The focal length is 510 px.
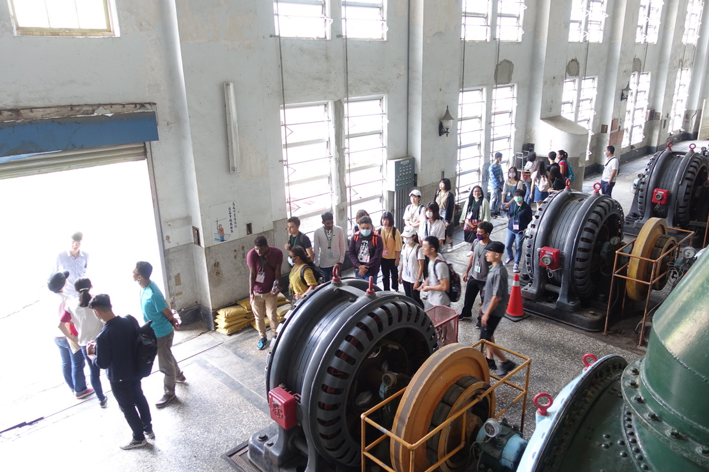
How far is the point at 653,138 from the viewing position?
69.7 feet

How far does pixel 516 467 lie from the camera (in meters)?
3.43

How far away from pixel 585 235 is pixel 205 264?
549 cm

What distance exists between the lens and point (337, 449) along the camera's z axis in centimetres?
426

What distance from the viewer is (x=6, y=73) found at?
561 centimetres

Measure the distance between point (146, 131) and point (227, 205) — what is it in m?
1.54

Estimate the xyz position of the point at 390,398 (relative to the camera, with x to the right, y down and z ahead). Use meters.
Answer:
(0.27, 1.21, 3.76)

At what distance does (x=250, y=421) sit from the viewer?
18.6 ft

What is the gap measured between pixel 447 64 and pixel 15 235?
8.80m

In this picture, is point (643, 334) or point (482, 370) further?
point (643, 334)

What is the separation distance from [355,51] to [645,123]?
16.9m

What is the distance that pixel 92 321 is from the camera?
18.7 ft

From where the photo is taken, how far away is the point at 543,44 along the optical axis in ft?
44.7

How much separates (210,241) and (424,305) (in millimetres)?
3356

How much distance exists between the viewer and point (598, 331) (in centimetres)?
745

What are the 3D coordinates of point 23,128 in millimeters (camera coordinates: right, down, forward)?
(-3722, -1216, 5723)

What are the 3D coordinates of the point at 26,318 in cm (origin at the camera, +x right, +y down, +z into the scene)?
(-544, 137, 841)

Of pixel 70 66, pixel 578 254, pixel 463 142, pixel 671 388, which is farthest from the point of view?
pixel 463 142

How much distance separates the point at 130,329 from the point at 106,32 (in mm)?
3882

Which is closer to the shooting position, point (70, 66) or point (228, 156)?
point (70, 66)

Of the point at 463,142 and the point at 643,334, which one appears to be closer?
the point at 643,334

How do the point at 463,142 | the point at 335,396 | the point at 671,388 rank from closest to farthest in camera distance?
the point at 671,388 < the point at 335,396 < the point at 463,142

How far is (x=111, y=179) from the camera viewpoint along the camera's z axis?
701 cm
